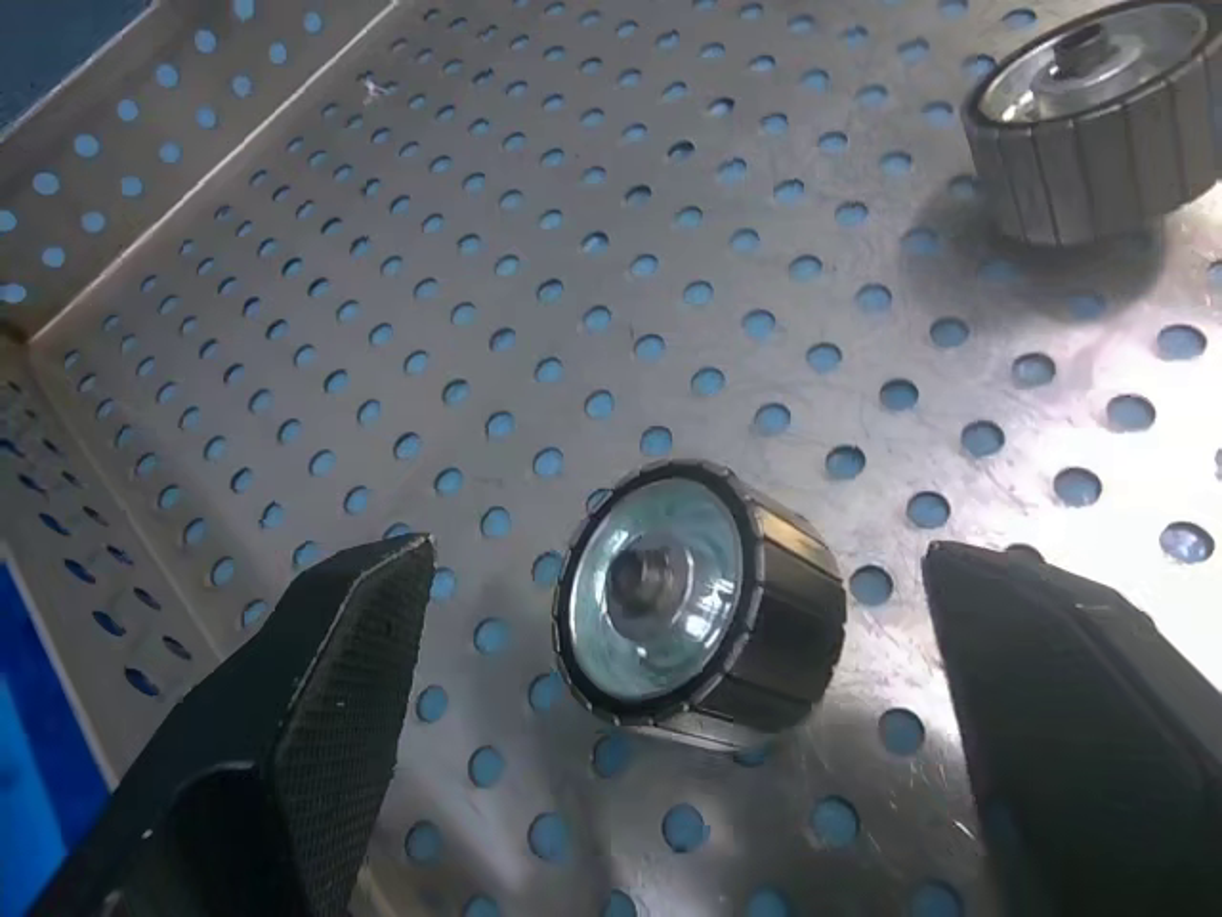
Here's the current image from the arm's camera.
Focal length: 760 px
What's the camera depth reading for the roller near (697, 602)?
0.093 m

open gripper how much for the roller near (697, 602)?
0.041 m

